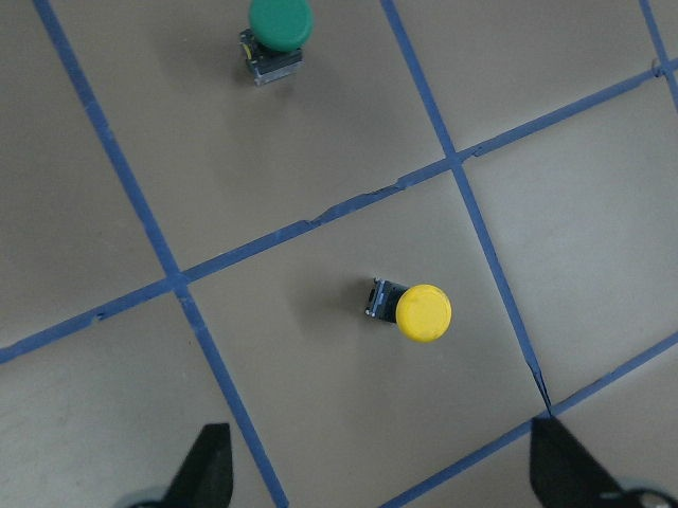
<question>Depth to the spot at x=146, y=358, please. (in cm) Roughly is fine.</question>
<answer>36 centimeters.</answer>
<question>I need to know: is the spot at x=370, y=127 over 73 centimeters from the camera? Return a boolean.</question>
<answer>False</answer>
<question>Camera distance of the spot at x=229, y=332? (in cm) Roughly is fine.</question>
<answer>37 centimeters.</answer>
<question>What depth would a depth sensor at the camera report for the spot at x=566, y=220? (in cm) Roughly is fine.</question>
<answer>43 centimeters.</answer>
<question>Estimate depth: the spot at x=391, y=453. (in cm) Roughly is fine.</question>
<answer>40 centimeters.</answer>
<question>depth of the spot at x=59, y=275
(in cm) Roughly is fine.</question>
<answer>34 centimeters.</answer>
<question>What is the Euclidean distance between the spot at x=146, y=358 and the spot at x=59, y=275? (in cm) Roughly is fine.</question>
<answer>8 centimeters.</answer>
